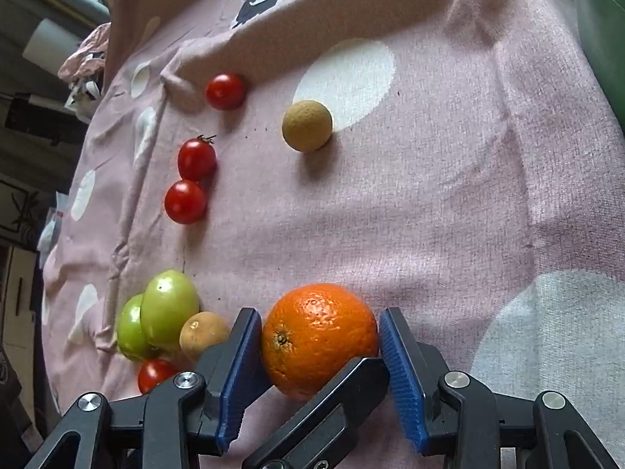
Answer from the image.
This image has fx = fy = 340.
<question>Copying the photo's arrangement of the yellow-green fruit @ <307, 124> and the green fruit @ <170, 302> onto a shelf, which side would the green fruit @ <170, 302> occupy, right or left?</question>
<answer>Left.</answer>
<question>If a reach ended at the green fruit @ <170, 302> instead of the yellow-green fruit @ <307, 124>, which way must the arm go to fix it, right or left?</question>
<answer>Right.</answer>
